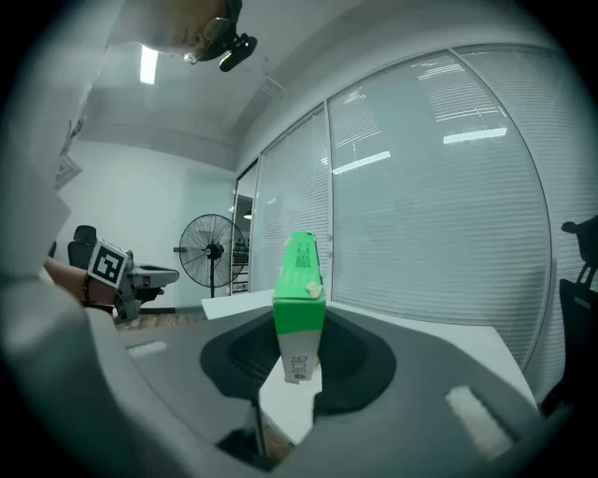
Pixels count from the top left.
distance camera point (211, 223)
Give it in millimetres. 1346
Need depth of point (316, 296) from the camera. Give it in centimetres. 7.3
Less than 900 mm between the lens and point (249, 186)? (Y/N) N
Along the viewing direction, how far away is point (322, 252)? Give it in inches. 32.9
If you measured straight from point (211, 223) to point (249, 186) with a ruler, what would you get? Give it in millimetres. 1114
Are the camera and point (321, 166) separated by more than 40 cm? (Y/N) Y
